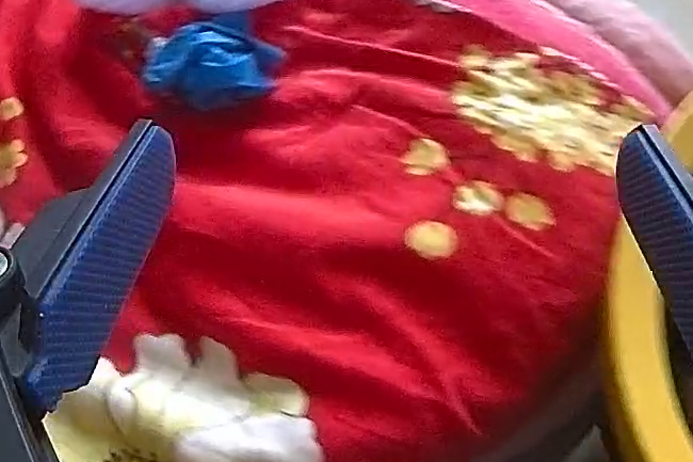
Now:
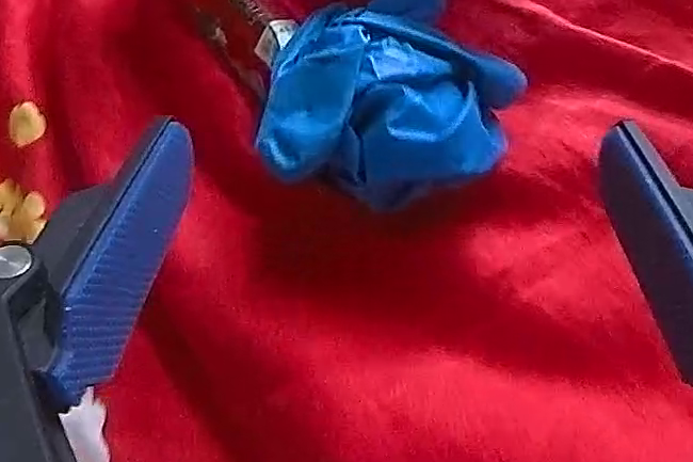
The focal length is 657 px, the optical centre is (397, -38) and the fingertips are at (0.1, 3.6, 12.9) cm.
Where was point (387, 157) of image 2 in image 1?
[203, 77]
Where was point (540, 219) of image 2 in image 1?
[291, 122]
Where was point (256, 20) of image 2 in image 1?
[146, 39]
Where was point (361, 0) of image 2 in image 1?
[203, 27]
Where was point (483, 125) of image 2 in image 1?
[257, 69]
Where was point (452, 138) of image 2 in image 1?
[236, 65]
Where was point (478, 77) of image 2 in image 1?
[257, 50]
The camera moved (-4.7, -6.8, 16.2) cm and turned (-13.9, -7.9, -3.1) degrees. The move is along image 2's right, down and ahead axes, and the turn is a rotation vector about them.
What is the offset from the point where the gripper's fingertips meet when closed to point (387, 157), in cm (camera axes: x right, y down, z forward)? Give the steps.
Match in image 1: (203, 77)
Lens distortion: small
Without the rotation = (203, 77) rotated by (13.9, 7.9, 3.1) degrees = (299, -93)
Disparity in y = -93 - 157 = -250 px
Pixels from centre = -93 - (-38) = -55 px
Depth = (focal length * move down - pixels from centre * move ahead) / disparity = (657 * (-6.8) - (-55) * 16.2) / (-250) = (-4467.6 - (-891)) / (-250) = -3576.6 / (-250) = 14.3 cm
Right of the camera: about -0.2 cm
Down from the camera: about 4.4 cm
From the fingertips = (right, down, depth) - fingertips = (-0.2, 4.4, 14.3) - (0.1, 3.6, 12.9) = (-0.3, 0.8, 1.4) cm
Would closing now pinch that exact spot? maybe
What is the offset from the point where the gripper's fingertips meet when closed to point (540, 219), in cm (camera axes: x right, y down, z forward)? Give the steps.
Match in image 1: (291, 122)
Lens distortion: large, but it has little effect on this depth
Without the rotation = (291, 122) rotated by (13.9, 7.9, 3.1) degrees = (381, -45)
Disparity in y = -45 - 219 = -264 px
Pixels from centre = -45 - (-38) = -7 px
Depth = (focal length * move down - pixels from centre * move ahead) / disparity = (657 * (-6.8) - (-7) * 16.2) / (-264) = (-4467.6 - (-113.4)) / (-264) = -4354.2 / (-264) = 16.5 cm
Right of the camera: about 3.9 cm
Down from the camera: about 6.9 cm
From the fingertips = (right, down, depth) - fingertips = (3.9, 6.9, 16.5) - (0.1, 3.6, 12.9) = (3.8, 3.3, 3.6) cm
Would closing now pinch that exact spot? no
